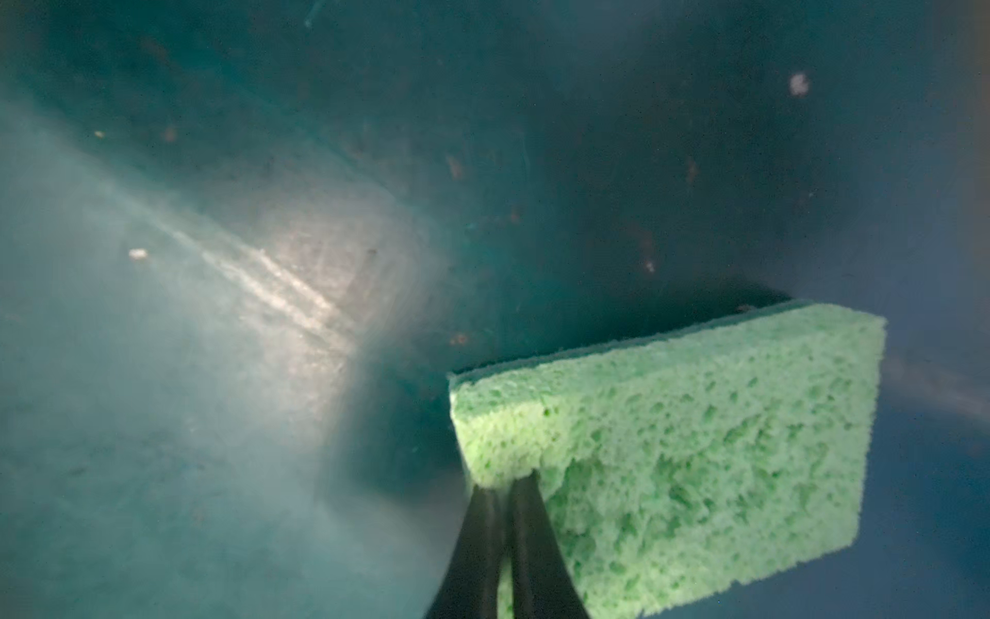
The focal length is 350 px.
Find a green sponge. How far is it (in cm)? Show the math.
Location: (692, 439)
Endpoints: (661, 336), (715, 592)
Size in the image = sqrt((715 - 661)**2 + (592 - 336)**2) = 262 px
True size ~ 7.0 cm
Distance from the camera = focal length * true size / size in the image = 350 * 7.0 / 262 = 9.4 cm
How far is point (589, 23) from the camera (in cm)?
8.5
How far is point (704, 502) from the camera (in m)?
0.093
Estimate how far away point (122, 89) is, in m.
0.072
